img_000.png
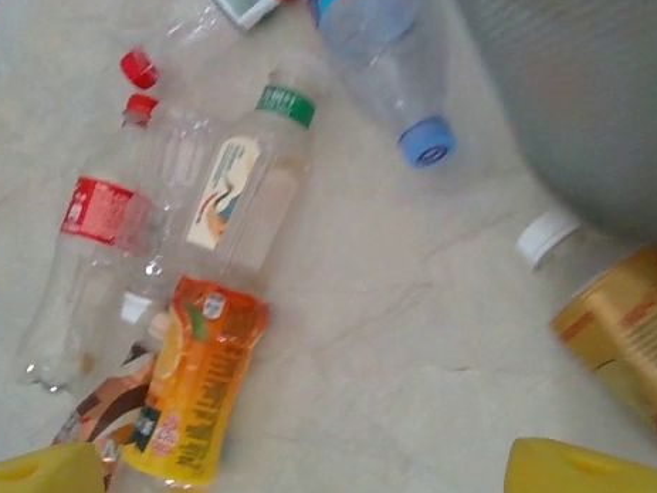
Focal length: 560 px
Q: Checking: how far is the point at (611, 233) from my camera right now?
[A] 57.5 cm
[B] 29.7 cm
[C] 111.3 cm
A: B
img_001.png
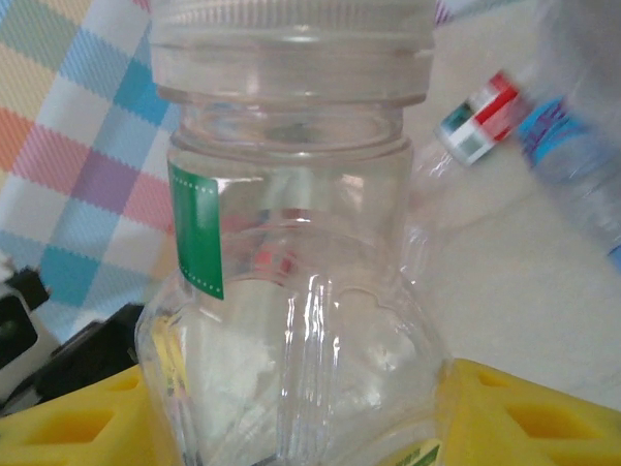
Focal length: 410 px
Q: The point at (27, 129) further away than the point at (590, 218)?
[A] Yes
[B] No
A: A
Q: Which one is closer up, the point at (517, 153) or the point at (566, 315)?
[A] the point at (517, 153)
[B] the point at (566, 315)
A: B
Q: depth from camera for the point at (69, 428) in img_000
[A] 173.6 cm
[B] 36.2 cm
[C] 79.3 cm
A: B
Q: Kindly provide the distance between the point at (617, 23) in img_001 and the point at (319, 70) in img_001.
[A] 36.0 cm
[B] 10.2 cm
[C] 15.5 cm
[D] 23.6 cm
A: C
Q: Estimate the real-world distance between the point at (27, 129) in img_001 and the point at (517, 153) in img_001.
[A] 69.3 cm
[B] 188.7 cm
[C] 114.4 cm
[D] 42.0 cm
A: A
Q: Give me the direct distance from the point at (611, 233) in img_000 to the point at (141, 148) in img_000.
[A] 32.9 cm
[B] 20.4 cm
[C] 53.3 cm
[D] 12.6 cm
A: A
